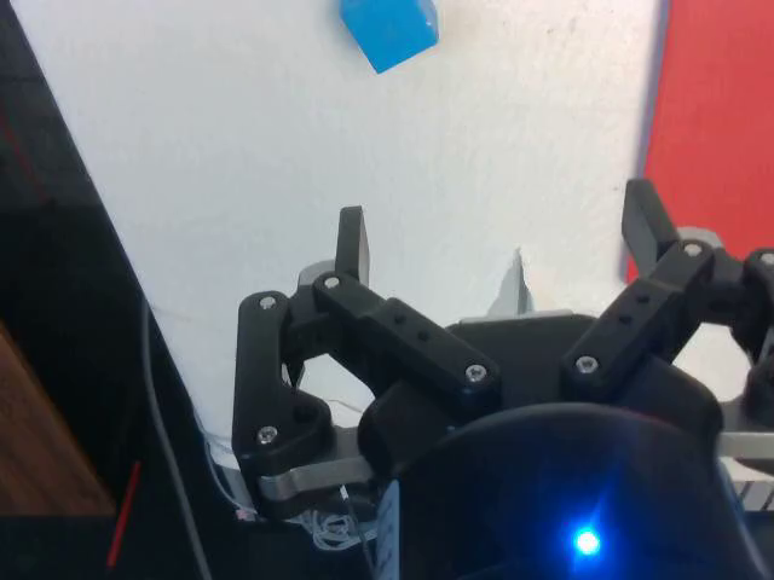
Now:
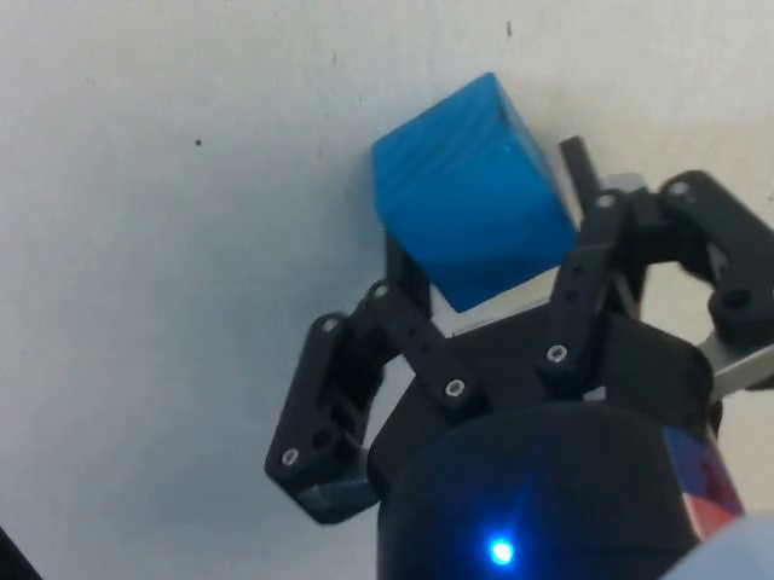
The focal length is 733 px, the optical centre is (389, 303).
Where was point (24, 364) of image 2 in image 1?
[143, 100]
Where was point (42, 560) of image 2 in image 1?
[132, 242]
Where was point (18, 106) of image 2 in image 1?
out of view
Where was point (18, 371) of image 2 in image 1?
[139, 105]
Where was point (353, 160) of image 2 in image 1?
out of view
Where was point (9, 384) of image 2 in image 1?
[132, 113]
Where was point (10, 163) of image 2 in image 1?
out of view
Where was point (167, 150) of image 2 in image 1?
out of view
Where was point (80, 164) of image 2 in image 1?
out of view
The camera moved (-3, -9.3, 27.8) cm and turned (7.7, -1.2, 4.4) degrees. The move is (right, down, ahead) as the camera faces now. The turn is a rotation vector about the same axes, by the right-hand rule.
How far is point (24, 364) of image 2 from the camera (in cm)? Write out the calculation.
In image 1: (143, 100)
Lens distortion: small
Corrected for the turn = (143, 100) rotated by (-7.7, 1.2, -4.4) degrees = (155, 222)
Parallax in y = 222 - 364 = -142 px
Pixels from centre = 222 - 303 = -81 px
Depth = (focal length * move down - pixels from centre * move ahead) / parallax = (733 * (-9.3) - (-81) * 27.8) / (-142) = (-6816.9 - (-2251.8)) / (-142) = -4565.1 / (-142) = 32.1 cm
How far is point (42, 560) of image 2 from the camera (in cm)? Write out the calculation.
In image 1: (132, 242)
Lens distortion: small
Corrected for the turn = (132, 242) rotated by (-7.7, 1.2, -4.4) degrees = (149, 360)
Parallax in y = 360 - 560 = -200 px
Pixels from centre = 360 - 303 = 57 px
Depth = (focal length * move down - pixels from centre * move ahead) / parallax = (733 * (-9.3) - 57 * 27.8) / (-200) = (-6816.9 - 1584.6) / (-200) = -8401.5 / (-200) = 42.0 cm
